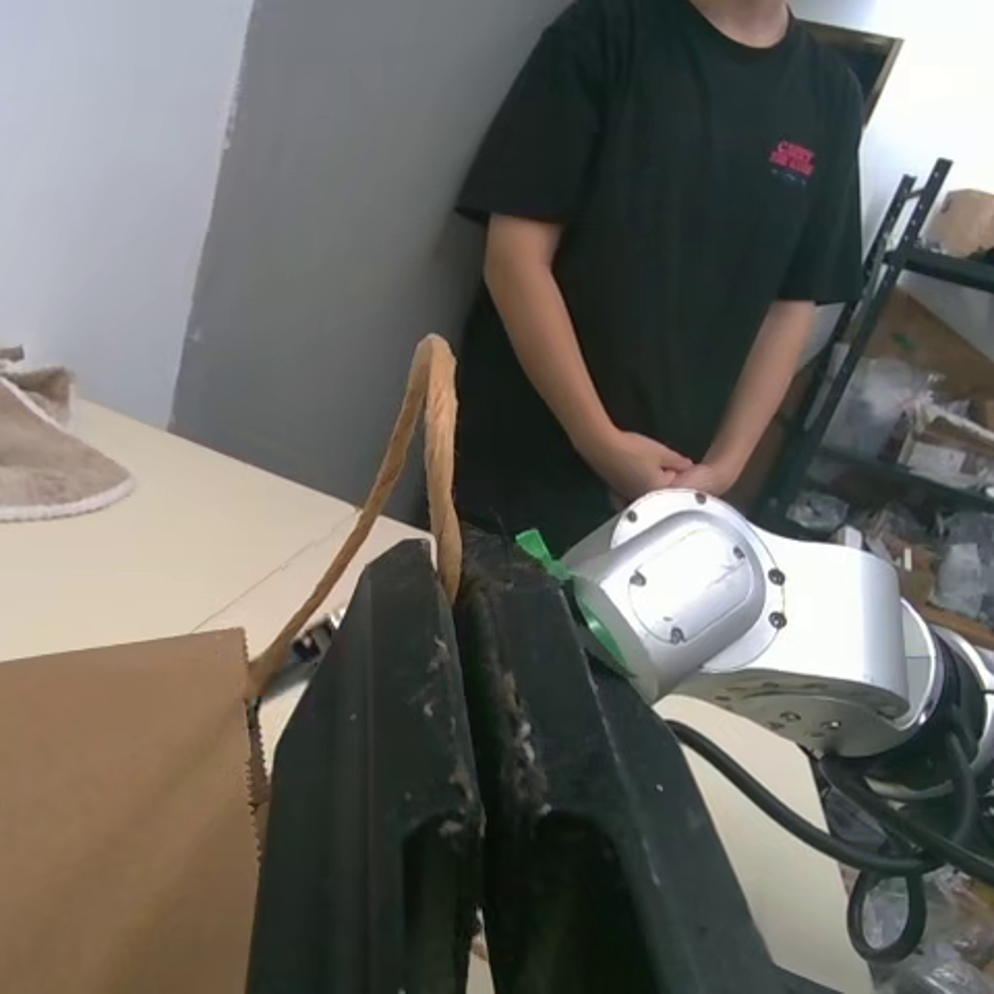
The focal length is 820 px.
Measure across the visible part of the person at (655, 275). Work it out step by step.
Actual size: about 46.2 cm
Edge pixels: (482, 274), (861, 277)
Apparent size = sqrt((861 - 482)^2 + (277 - 274)^2) = 379 px
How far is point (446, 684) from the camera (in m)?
0.065
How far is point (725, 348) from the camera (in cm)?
95.4
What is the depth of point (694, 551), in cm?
25.2
